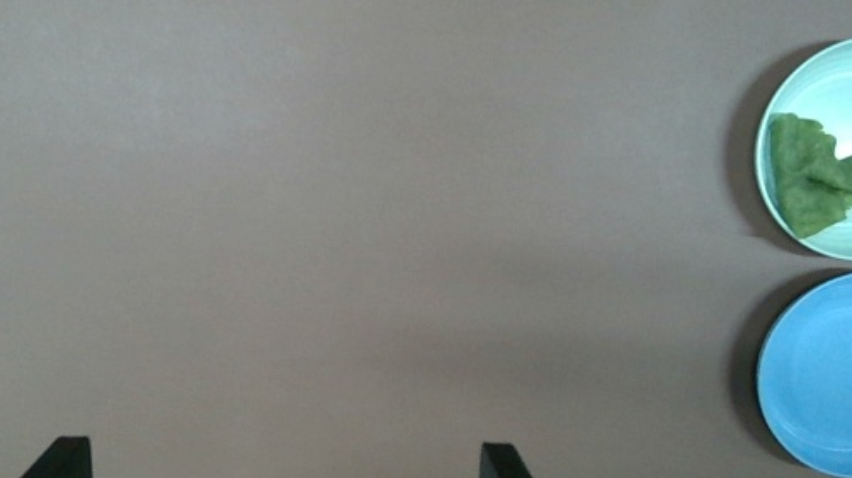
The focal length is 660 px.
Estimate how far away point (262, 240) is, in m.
0.62
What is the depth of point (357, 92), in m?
0.61
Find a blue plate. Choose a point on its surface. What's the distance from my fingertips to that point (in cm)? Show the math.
Where the fingertips would meet: pixel (287, 474), depth ~ 16.4 cm
Blue plate: pixel (812, 366), depth ~ 62.3 cm
Ahead = object depth - fingertip depth = 62.3 - 16.4 = 45.9 cm
Right of the fingertips ~ 47.2 cm
Down from the fingertips ~ 7.3 cm
Total distance = sqrt(ahead**2 + right**2 + down**2) = sqrt(45.9**2 + 47.2**2 + 7.3**2) = 66.2 cm
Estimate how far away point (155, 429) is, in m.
0.65
